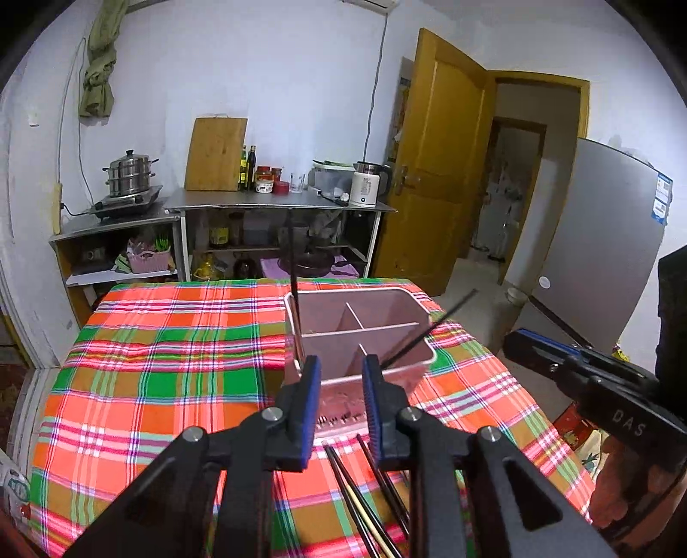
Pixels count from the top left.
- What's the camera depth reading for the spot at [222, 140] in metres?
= 1.2
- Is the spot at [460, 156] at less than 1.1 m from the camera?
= No.
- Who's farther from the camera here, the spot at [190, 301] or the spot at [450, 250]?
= spot at [450, 250]
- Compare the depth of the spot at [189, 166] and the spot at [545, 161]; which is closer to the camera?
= spot at [189, 166]
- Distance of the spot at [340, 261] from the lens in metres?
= 1.6
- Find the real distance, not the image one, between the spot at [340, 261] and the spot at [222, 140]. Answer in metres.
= 1.0
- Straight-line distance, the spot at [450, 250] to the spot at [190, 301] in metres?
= 1.9
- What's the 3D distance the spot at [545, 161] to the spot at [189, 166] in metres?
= 3.1
